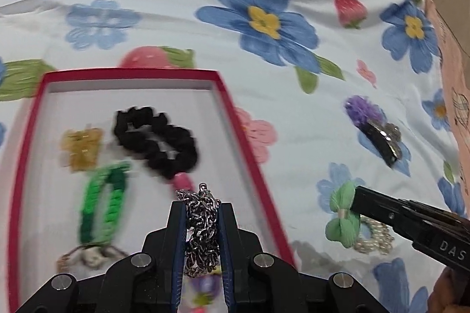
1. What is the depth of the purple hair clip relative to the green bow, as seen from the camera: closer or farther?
farther
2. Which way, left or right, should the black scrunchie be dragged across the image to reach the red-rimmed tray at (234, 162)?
right
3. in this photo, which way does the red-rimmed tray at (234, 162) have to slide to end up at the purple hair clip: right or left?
right
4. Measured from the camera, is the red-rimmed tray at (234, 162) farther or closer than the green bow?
farther
